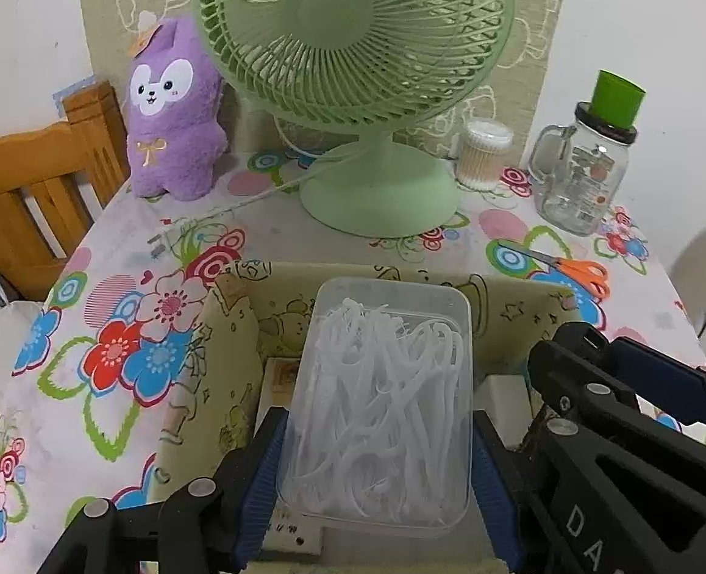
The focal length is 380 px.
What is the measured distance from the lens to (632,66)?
1.084ft

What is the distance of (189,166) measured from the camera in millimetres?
378

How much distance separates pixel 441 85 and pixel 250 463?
9.62 inches

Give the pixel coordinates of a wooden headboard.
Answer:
(5, 197)

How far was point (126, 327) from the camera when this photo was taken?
0.285 meters

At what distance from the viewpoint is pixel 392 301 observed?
13.4 centimetres

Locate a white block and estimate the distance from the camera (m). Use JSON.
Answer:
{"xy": [505, 399], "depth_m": 0.197}

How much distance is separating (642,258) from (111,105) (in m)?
0.715

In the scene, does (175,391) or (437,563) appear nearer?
(175,391)

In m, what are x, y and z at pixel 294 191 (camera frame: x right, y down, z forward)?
(-0.066, -0.108, 0.410)

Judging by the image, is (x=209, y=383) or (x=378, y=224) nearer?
(x=209, y=383)

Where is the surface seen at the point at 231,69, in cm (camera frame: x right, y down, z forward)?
(-9.3, -16.6, 24.1)

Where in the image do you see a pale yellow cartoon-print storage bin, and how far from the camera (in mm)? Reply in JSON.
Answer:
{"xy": [236, 332], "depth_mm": 197}

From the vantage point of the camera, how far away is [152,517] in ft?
0.203

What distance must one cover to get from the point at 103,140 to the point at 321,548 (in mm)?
533

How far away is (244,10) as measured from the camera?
18.9cm

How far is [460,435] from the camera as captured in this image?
0.345 ft

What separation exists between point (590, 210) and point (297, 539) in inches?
15.86

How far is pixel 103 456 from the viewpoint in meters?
0.208

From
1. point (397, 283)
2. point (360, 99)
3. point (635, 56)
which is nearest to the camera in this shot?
point (397, 283)
